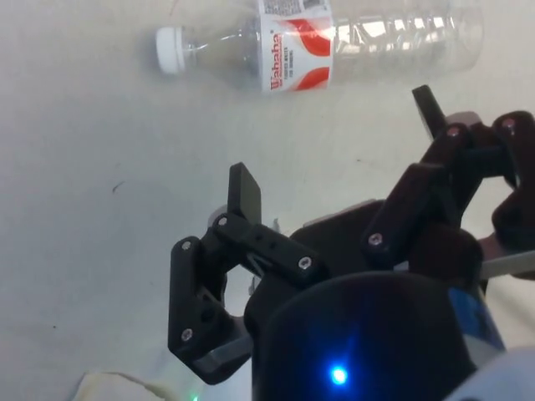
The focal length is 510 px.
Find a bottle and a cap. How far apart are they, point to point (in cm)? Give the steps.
Bottle: pixel (287, 45), depth ≈ 34.2 cm
Cap: pixel (171, 63), depth ≈ 36.1 cm
Gap in the image plane ≈ 8.1 cm
Depth gap = 36.1 − 34.2 = 1.9 cm
Straight-line distance = √(gap in the image plane² + depth gap²) = √(8.1² + 1.9²) = 8.3 cm
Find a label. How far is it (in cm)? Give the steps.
Pixel: (296, 27)
Opposite edges: (262, 46), (332, 46)
Size in the image = 332 − 262 = 70 px
True size ≈ 4.7 cm
Distance from the camera = focal length × true size / size in the image = 510 × 4.7 / 70 = 34.2 cm
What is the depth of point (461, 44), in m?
0.35
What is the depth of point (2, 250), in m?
0.51
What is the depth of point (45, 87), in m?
0.41
